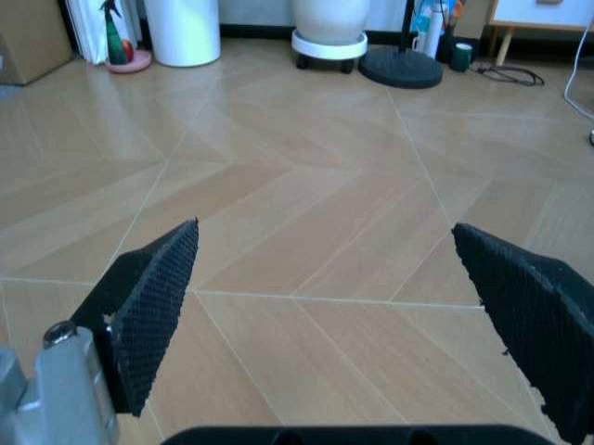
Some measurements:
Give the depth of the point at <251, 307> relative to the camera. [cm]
61
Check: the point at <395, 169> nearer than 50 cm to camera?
no
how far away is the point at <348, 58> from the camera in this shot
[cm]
150
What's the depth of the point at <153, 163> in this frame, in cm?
93
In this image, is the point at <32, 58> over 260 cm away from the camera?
no
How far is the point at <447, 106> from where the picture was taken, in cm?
129
